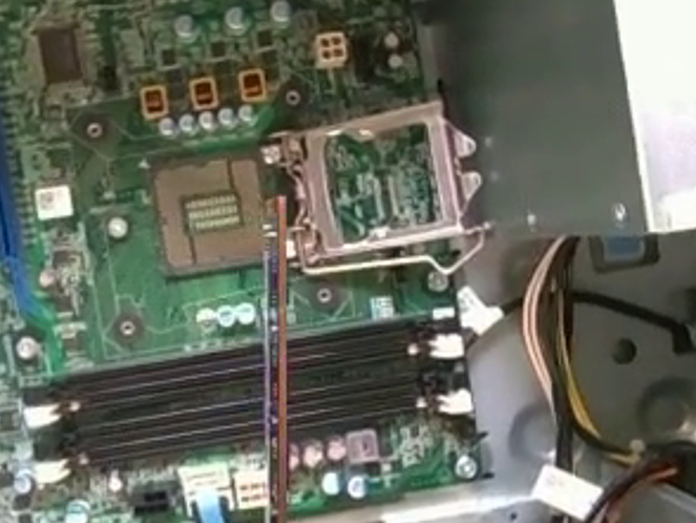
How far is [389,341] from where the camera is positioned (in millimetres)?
355

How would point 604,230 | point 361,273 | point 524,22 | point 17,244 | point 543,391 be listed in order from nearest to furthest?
1. point 604,230
2. point 524,22
3. point 17,244
4. point 361,273
5. point 543,391

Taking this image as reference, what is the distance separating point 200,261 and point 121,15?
0.316 ft

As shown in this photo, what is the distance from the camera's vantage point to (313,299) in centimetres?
35.6

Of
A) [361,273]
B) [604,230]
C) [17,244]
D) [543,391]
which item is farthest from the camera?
[543,391]

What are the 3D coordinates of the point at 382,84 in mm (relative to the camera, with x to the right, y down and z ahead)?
(12, -66, 358)

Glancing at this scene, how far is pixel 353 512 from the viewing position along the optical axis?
371mm

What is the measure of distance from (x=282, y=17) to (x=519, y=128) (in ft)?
0.336

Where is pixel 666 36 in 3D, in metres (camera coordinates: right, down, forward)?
(0.070, -0.050, 0.224)

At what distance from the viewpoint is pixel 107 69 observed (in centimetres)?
33.6

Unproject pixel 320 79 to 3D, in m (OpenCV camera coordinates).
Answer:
(-0.011, -0.068, 0.355)

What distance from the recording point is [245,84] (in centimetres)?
34.6

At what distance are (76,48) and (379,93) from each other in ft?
0.374

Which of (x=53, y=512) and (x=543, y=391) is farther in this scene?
(x=543, y=391)

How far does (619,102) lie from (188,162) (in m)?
0.169

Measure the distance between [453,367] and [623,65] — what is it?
158 mm

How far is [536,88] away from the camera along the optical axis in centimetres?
27.8

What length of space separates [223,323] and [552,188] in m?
0.130

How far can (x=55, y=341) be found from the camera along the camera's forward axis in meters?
0.342

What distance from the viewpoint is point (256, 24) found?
351mm

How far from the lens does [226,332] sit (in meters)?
0.351

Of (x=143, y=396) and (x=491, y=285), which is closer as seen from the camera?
(x=143, y=396)

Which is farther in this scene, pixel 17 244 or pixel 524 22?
pixel 17 244
